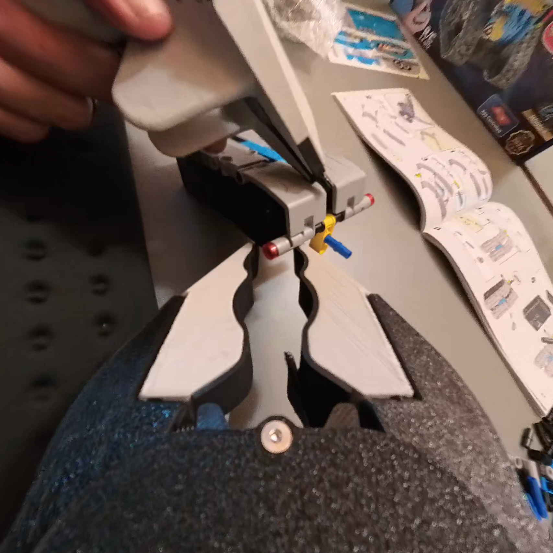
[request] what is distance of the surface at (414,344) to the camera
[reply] 7.5 cm
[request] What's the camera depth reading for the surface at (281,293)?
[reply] 18.7 cm
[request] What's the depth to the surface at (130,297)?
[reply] 13.9 cm
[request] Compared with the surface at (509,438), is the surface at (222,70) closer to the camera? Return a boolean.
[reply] true
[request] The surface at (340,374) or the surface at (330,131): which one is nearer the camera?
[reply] the surface at (340,374)
